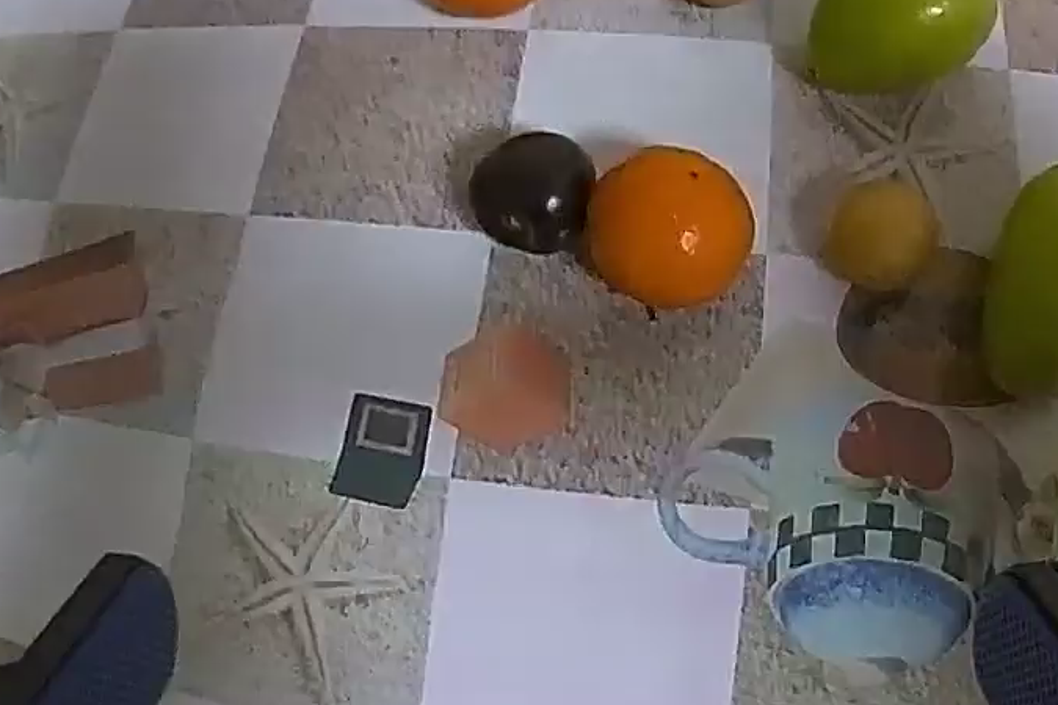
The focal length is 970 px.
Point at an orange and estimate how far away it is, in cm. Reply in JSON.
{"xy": [668, 220], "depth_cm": 19.8}
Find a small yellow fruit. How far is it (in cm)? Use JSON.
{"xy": [884, 227], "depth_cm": 20.3}
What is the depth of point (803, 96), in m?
0.240
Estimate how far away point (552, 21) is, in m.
0.256
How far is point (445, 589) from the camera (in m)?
0.202
